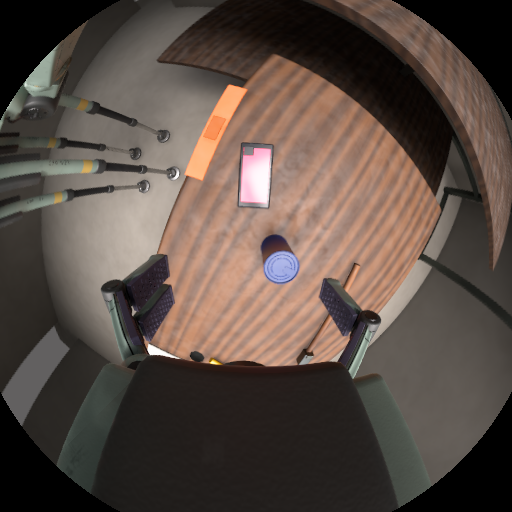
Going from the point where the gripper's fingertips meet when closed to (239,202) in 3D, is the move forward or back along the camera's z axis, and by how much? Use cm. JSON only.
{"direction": "forward", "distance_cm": 25.4}

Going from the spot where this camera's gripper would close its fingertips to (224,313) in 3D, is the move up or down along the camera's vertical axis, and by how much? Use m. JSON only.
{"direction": "down", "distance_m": 0.155}

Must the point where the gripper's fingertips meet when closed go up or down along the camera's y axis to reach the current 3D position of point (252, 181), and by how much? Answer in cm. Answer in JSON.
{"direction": "up", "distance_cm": 18.9}

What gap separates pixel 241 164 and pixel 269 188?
0.084 meters

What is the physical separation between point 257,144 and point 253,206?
0.146 meters

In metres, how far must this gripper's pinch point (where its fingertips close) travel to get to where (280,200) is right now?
0.311

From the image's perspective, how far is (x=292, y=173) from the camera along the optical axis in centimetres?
37.0

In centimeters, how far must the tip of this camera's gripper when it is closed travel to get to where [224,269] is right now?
33.5

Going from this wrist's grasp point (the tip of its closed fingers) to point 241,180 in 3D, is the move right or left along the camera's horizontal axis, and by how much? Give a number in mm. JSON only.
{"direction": "left", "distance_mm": 25}

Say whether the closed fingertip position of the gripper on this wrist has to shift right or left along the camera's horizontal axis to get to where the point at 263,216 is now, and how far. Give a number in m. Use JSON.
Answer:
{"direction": "right", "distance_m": 0.025}

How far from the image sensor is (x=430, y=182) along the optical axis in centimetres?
56.8

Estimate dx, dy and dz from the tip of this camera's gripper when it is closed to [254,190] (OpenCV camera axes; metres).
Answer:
(0.004, -0.170, 0.243)

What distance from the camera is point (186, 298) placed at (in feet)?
1.611

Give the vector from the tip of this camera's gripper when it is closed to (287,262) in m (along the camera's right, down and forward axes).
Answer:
(0.067, -0.010, 0.195)

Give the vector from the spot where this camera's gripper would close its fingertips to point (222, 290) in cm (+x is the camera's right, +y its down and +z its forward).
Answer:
(-8.7, 7.5, 35.0)

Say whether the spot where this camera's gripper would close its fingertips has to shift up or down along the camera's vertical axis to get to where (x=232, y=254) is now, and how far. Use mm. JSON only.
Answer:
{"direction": "up", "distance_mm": 26}

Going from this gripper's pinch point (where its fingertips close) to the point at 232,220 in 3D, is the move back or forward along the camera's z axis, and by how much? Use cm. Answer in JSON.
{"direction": "forward", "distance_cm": 27.9}

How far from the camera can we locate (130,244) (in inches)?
45.71

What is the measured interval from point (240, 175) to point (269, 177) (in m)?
0.065

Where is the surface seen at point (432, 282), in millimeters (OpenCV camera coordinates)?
(2017, 303, 1248)
